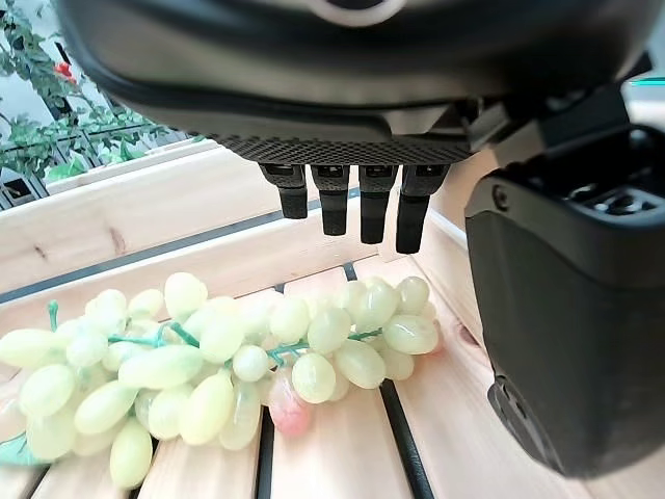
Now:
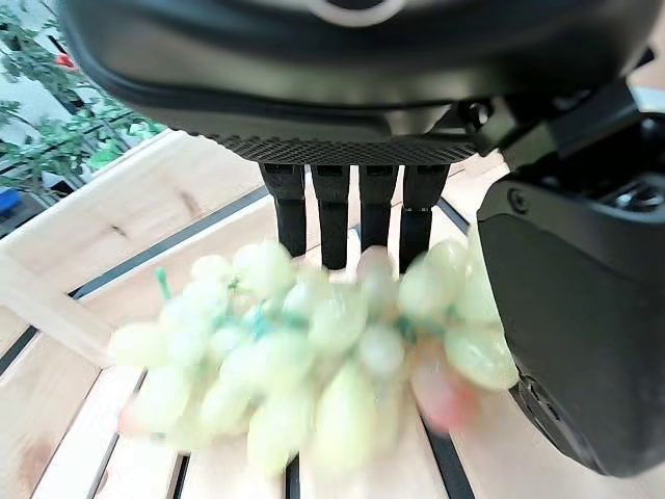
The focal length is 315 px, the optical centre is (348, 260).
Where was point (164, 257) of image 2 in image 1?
[77, 284]
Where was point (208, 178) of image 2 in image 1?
[140, 221]
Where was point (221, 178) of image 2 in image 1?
[153, 223]
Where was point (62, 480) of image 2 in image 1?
out of view
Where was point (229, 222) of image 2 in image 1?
[151, 263]
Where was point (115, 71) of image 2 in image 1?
on the gripper
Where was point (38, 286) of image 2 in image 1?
out of view
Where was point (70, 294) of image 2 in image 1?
out of view
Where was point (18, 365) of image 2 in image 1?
out of view
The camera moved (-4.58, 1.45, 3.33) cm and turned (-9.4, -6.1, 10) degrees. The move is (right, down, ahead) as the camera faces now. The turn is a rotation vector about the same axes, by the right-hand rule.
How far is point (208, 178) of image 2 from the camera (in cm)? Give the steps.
In image 1: (140, 221)
Lens distortion: small
Without the rotation = (140, 221) rotated by (9.4, 6.1, -10) degrees = (173, 204)
Disparity in x = 173 - 208 = -35 px
Pixels from centre = 173 - 348 = -175 px
Depth = (focal length × move right - pixels from centre × move ahead) / disparity = (315 × (-4.58) - (-175) × 3.33) / (-35) = (-1442.7 - (-582.75)) / (-35) = -859.95 / (-35) = 24.6 cm
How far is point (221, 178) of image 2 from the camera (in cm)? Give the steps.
In image 1: (153, 223)
Lens distortion: small
Without the rotation = (153, 223) rotated by (9.4, 6.1, -10) degrees = (185, 204)
Disparity in x = 185 - 221 = -36 px
Pixels from centre = 185 - 348 = -163 px
Depth = (focal length × move right - pixels from centre × move ahead) / disparity = (315 × (-4.58) - (-163) × 3.33) / (-36) = (-1442.7 - (-542.79)) / (-36) = -899.91 / (-36) = 25.0 cm
